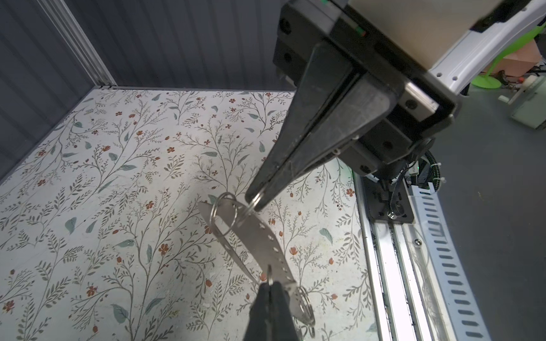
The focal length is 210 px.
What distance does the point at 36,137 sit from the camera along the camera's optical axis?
51.2 centimetres

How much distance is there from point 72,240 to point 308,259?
1.286 ft

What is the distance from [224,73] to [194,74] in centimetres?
9.4

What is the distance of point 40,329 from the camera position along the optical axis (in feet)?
0.919

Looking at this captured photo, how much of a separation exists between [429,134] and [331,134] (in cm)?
6.1

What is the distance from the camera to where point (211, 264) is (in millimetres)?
323

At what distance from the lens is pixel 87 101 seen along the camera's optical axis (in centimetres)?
58.5

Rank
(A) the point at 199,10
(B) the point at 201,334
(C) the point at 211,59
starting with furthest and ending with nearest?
(C) the point at 211,59
(A) the point at 199,10
(B) the point at 201,334

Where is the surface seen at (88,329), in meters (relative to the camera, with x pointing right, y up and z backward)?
(-0.246, -0.198, -0.279)

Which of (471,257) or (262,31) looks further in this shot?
(262,31)

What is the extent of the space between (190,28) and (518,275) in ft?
2.526

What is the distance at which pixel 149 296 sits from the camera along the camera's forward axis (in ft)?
0.982

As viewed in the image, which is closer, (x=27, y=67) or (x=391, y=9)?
(x=391, y=9)

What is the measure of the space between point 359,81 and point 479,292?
14.23 inches

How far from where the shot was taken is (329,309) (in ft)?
0.935

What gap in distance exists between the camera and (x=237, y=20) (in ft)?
1.722

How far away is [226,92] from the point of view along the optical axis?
1.911ft

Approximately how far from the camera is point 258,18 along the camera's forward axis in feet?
1.704

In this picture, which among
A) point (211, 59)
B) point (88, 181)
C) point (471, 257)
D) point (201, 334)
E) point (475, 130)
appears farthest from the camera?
point (211, 59)

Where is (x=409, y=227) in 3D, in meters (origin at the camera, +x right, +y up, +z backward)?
(0.219, -0.086, -0.346)

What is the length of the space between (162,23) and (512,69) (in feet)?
2.970

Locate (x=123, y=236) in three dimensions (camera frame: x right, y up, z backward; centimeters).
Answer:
(-25.0, -10.3, -35.3)

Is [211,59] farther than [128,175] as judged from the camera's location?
Yes
